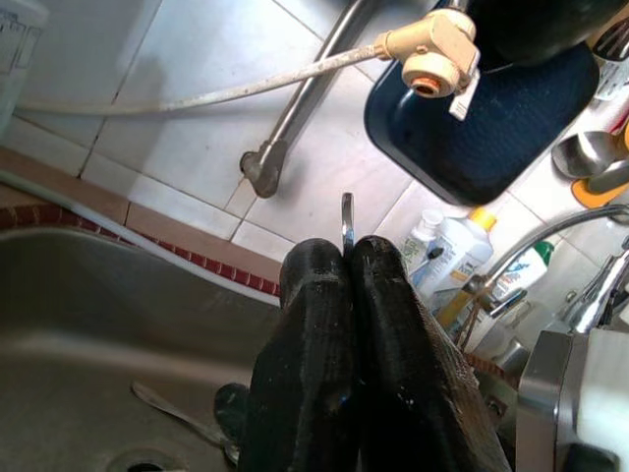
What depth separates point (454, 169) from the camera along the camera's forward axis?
53.2 centimetres

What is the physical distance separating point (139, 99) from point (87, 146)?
7.3cm

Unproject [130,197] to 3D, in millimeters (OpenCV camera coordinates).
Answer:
(-212, -45, 448)

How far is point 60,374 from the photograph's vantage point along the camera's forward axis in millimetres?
388

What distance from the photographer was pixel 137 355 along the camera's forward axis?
0.442m

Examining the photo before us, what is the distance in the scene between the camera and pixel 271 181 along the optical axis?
16.81 inches

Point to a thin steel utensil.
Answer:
(348, 215)

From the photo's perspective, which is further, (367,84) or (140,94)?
(367,84)

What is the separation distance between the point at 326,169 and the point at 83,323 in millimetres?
329

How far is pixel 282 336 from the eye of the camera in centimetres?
6.7

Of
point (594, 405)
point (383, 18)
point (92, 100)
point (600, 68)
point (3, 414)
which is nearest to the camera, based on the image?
point (594, 405)

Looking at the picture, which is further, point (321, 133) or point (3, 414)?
point (321, 133)

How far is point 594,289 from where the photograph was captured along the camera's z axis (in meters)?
0.507

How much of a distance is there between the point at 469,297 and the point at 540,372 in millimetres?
643

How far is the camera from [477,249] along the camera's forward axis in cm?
58.4

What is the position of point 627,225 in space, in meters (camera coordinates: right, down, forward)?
(0.597, -0.021, 0.752)

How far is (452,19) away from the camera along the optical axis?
268 mm

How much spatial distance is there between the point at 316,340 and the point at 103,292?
15.81 inches
